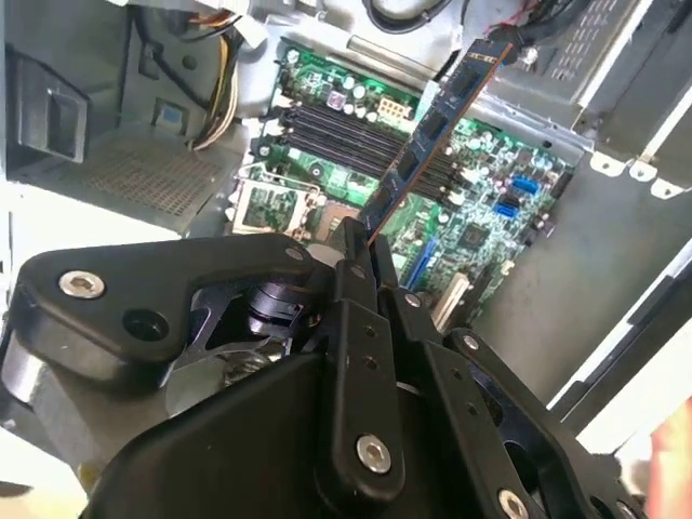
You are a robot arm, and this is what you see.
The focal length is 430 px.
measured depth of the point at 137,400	2.6 inches
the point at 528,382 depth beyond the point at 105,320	10.0 inches
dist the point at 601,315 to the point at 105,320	11.5 inches
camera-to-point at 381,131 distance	12.7 inches
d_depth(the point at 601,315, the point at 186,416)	8.3 inches
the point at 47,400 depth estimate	2.6 inches
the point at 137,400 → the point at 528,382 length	12.4 inches
